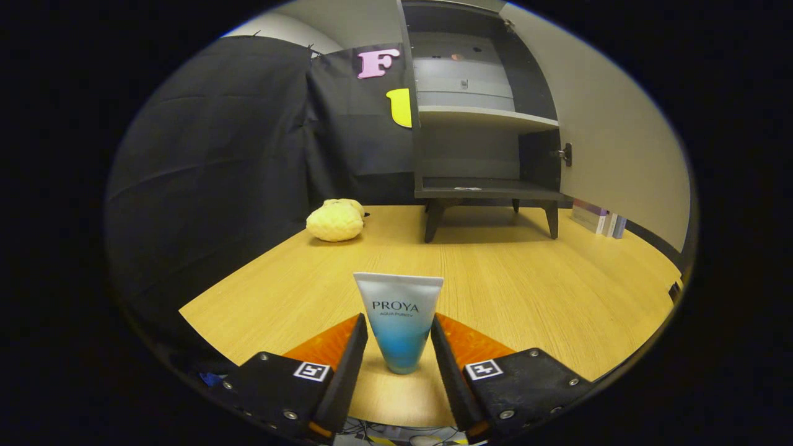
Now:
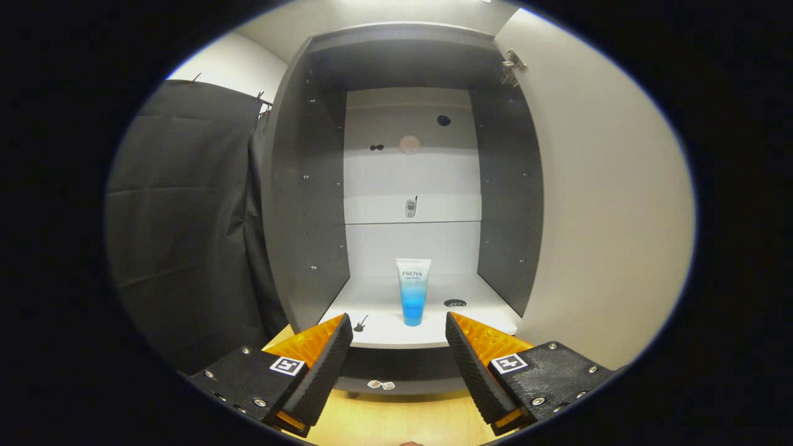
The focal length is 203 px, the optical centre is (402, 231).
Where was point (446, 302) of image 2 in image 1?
hidden
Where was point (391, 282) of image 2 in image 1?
hidden
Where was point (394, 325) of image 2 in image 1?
hidden
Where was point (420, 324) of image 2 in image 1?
hidden
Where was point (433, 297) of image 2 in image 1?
hidden
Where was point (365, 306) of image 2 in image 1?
hidden
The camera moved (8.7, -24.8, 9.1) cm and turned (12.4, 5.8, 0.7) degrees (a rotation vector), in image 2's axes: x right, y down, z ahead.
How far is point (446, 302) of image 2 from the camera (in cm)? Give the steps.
Match in image 1: hidden, so can't triangulate
Estimated depth ≈ 38.3 cm
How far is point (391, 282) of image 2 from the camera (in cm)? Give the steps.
Match in image 1: hidden, so can't triangulate
Estimated depth ≈ 49.0 cm
